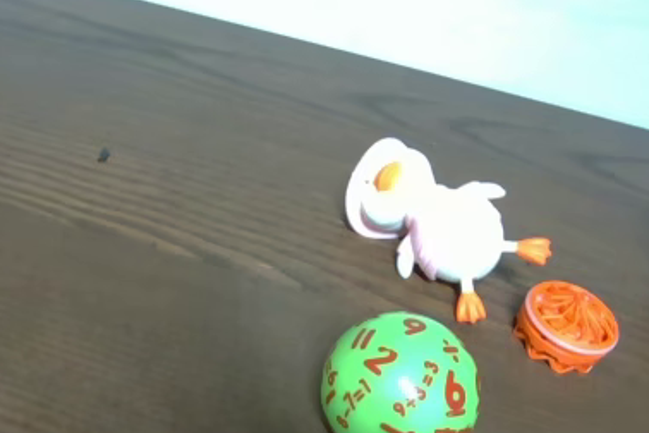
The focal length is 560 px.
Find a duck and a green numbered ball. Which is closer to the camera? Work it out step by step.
Duck: pixel (443, 220), depth ≈ 32.2 cm
Green numbered ball: pixel (400, 378), depth ≈ 21.0 cm
Depths: 21.0 < 32.2
Closer: green numbered ball
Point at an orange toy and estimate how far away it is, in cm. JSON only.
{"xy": [569, 332], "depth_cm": 29.6}
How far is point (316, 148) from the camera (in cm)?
43.0
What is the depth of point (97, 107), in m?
0.421
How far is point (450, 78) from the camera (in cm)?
56.5
